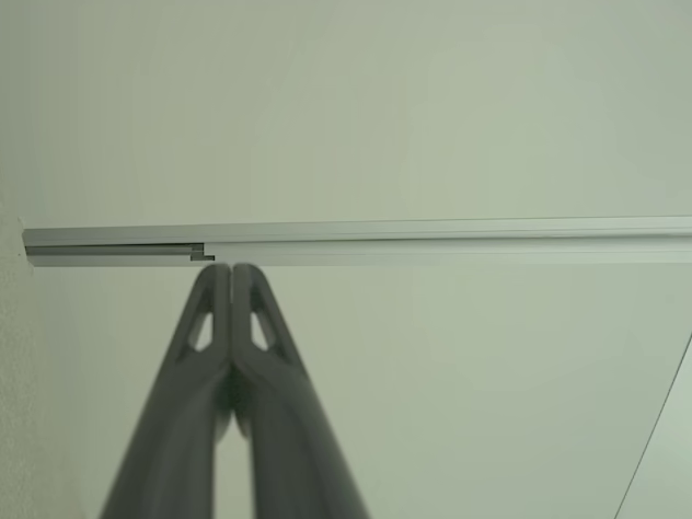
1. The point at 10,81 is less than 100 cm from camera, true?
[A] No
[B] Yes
B
